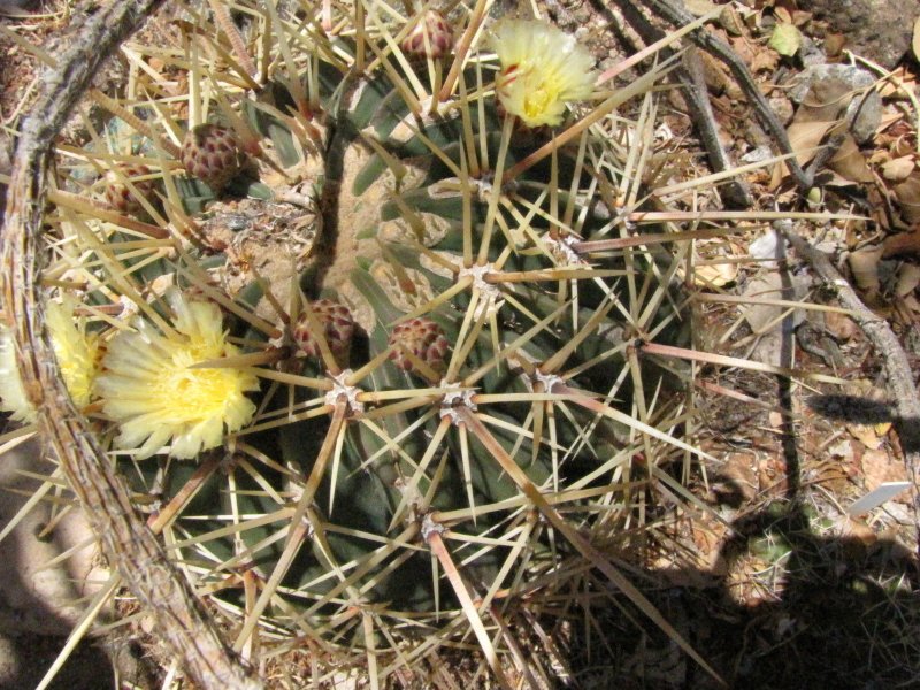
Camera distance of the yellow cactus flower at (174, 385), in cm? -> 32.3 cm
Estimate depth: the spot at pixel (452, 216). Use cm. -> 35.9 cm
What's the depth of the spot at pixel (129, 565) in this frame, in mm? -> 282 mm
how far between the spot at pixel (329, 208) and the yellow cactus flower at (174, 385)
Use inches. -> 3.3 in
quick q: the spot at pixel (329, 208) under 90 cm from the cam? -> yes
